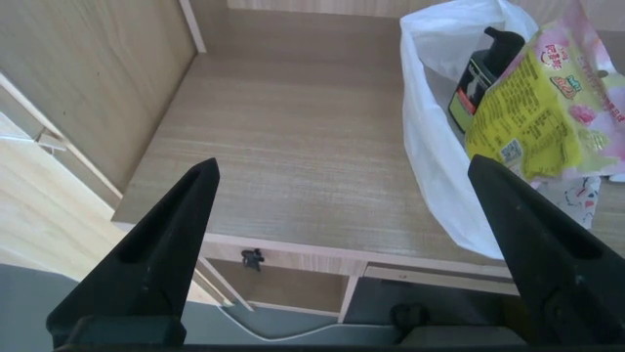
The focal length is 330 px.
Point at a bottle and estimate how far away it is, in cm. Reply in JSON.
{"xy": [489, 62], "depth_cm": 37.6}
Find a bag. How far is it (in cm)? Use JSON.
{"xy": [443, 28], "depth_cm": 41.2}
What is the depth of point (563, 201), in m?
0.364
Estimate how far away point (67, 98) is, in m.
0.330
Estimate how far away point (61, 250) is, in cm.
66.8
